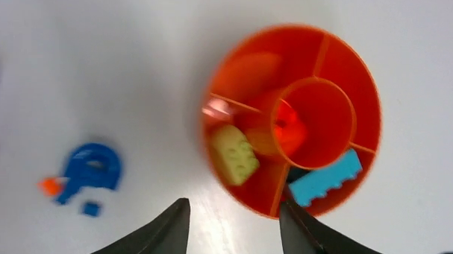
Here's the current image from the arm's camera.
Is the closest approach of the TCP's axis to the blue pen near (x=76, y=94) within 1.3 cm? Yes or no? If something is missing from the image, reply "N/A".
N/A

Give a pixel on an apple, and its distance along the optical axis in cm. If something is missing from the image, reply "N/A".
N/A

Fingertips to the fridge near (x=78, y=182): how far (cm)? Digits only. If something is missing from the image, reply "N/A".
N/A

